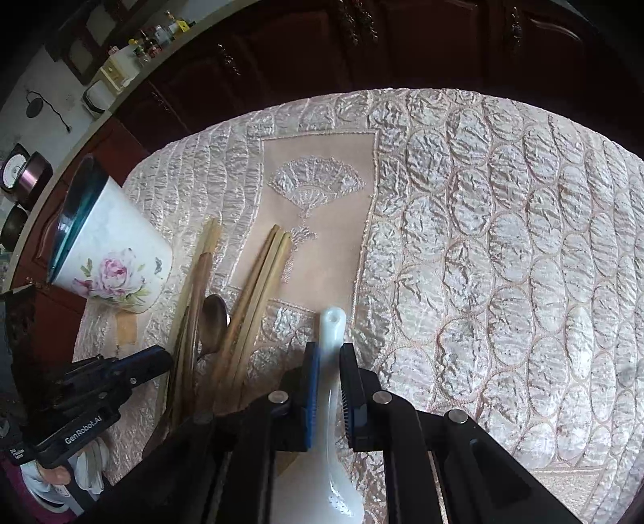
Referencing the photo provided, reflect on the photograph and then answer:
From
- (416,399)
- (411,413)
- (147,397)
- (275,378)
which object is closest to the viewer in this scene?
(411,413)

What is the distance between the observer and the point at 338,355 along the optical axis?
0.12 m

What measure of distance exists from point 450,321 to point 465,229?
0.06 m

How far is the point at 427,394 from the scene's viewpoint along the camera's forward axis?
109mm

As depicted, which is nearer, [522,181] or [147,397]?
[522,181]

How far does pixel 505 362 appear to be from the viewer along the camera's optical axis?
0.10 m

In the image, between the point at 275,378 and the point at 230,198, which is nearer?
the point at 275,378

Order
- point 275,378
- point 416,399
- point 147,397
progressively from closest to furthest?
point 416,399 < point 275,378 < point 147,397

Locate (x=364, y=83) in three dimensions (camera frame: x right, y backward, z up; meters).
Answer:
(0.115, -0.550, 0.597)

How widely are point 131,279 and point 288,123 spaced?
0.20 meters

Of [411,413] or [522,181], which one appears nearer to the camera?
[411,413]

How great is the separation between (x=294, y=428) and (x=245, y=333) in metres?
0.10

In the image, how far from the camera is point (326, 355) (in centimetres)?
12.5

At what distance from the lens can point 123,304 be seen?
185 mm

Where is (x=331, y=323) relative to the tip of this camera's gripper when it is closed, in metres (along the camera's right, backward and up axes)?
(0.002, -0.005, 0.015)

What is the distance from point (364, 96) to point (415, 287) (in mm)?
146

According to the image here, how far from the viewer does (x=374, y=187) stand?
15.6 cm

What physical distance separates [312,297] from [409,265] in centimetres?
6.1

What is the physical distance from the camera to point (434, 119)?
0.13 meters

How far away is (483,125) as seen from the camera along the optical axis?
11.5cm

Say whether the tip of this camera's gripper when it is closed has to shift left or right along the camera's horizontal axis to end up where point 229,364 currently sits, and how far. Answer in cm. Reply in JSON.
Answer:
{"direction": "left", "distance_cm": 6.6}

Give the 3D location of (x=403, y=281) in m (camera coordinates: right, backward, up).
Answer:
(0.044, -0.136, 0.002)

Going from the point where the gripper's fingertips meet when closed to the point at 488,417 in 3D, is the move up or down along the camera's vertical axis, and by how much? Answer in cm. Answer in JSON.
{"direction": "down", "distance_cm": 3.1}

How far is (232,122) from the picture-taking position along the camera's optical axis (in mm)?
200

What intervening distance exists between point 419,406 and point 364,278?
78 millimetres

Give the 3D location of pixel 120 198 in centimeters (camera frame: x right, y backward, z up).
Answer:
(-18.5, -15.5, 7.8)

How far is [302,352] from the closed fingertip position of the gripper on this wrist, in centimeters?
1.8
